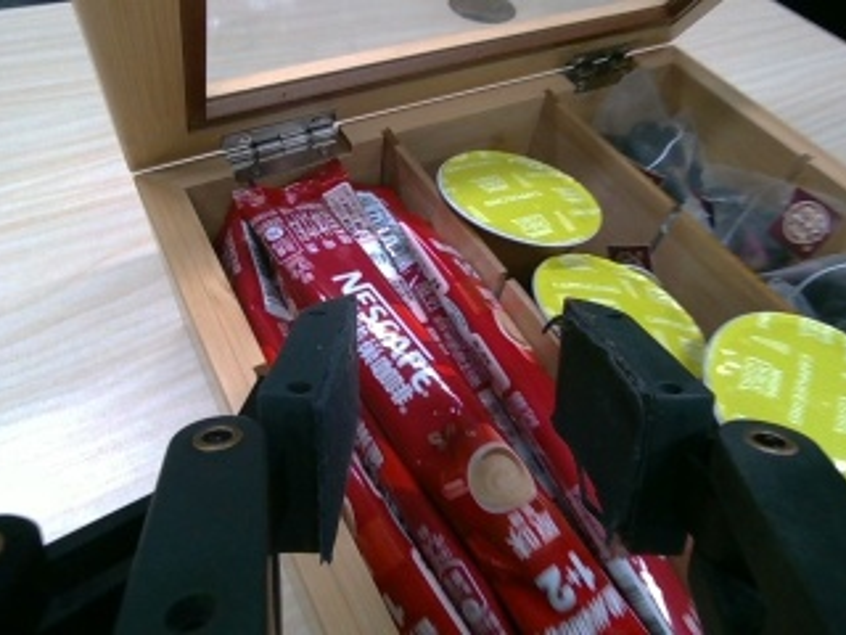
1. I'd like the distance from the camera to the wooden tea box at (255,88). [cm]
15.8 cm
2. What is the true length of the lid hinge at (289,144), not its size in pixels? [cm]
3.5 cm
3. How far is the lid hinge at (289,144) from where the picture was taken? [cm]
17.9 cm
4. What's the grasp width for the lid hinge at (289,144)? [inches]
0.5 in
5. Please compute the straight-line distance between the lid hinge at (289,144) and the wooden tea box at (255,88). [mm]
23 mm
